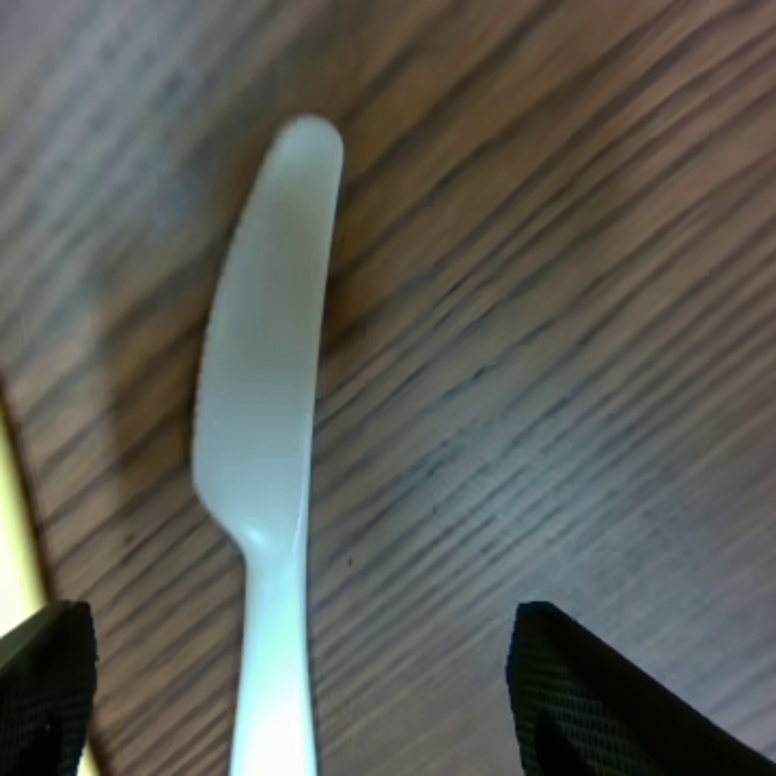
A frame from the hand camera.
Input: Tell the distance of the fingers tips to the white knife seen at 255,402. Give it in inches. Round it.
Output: 2 in.
